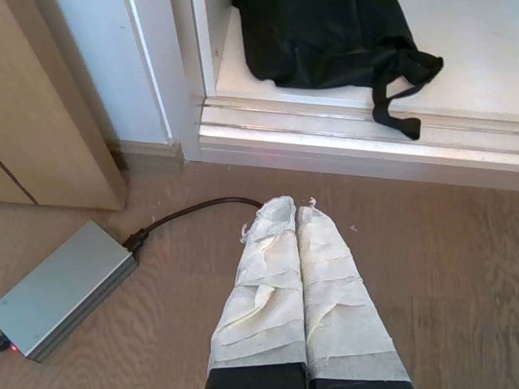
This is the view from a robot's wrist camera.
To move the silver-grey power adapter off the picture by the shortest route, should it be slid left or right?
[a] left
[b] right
[a]
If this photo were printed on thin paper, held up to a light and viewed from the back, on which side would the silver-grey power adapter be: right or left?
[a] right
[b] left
[a]
